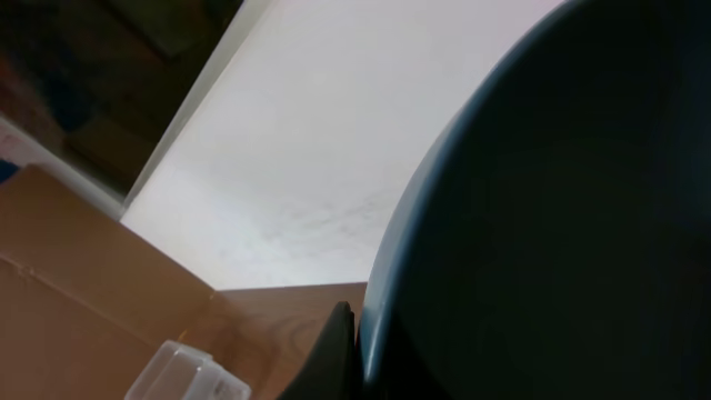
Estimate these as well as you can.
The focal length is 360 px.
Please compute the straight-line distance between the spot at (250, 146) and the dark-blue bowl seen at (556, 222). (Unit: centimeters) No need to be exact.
About 38 centimeters.

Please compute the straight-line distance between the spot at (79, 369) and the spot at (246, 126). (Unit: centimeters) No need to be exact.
About 93 centimeters.

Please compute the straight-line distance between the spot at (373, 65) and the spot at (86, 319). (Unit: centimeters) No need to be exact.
About 107 centimeters.

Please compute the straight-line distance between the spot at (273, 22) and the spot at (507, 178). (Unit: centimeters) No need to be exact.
About 25 centimeters.

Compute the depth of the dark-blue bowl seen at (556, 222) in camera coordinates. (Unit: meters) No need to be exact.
About 0.11 meters.

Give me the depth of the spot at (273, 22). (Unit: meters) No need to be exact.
About 0.29 meters.

